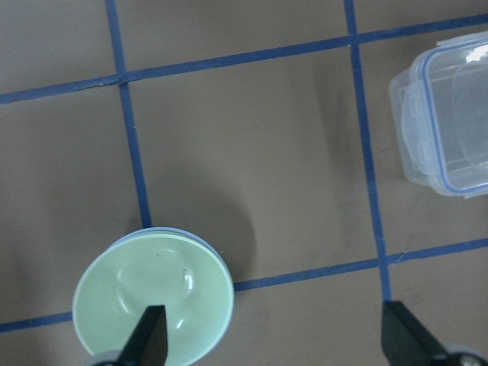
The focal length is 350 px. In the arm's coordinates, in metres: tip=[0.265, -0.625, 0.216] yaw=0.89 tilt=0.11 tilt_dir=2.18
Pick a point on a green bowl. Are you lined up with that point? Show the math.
Green bowl: at (156, 266)
Going straight down, the gripper lands at: (251, 235)
Gap right in the picture ≈ -0.099 m
Gap up in the picture ≈ -0.027 m
Picture right, in the arm's axes = (cos(yaw), sin(yaw)) = (cos(0.89), sin(0.89)) = (0.629, 0.777)
Picture up, in the arm's axes = (-sin(yaw), cos(yaw)) = (-0.777, 0.629)
Move = gap right × picture right + gap up × picture up = -0.099 × (0.629, 0.777) + (-0.027) × (-0.777, 0.629) = (-0.041, -0.094) m
New position = tip + move = (0.265, -0.625) + (-0.041, -0.094) = (0.224, -0.719) m
Length of the move = √((-0.041)² + (-0.094)²) = 0.103 m
Lined up (within 0.02 m)? 0.103 ≥ 0.02, so no
